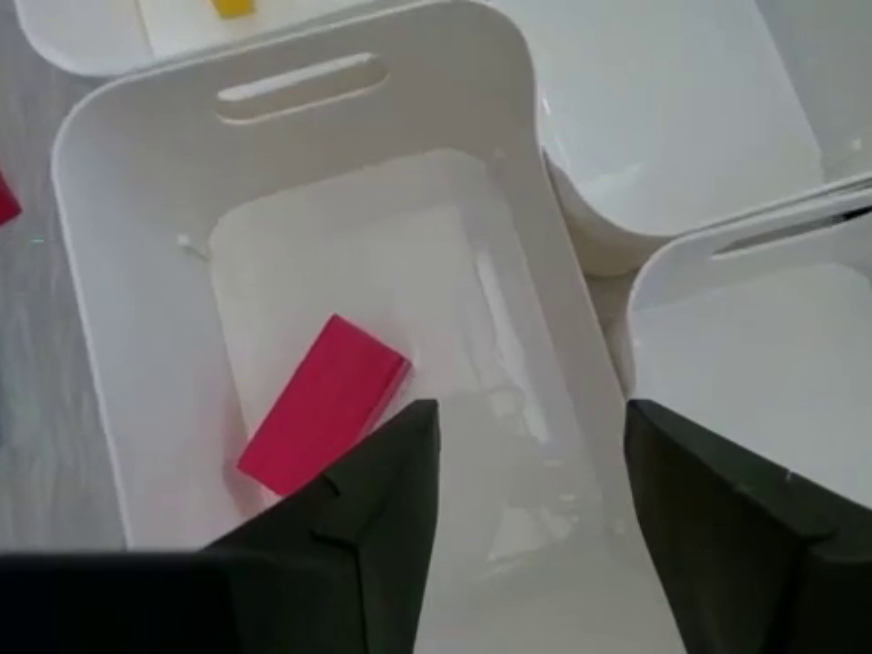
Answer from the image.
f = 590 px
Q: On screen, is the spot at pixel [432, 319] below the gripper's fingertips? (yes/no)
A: no
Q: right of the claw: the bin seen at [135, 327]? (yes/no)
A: no
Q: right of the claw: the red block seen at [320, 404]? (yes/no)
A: no
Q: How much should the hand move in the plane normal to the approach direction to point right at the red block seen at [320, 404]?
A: 6.5 centimetres to the left and 3.9 centimetres down
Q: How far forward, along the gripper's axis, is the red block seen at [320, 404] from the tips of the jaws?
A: approx. 8.2 centimetres
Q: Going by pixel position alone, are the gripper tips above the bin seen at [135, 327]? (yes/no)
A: no
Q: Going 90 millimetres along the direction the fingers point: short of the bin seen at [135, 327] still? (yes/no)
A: no
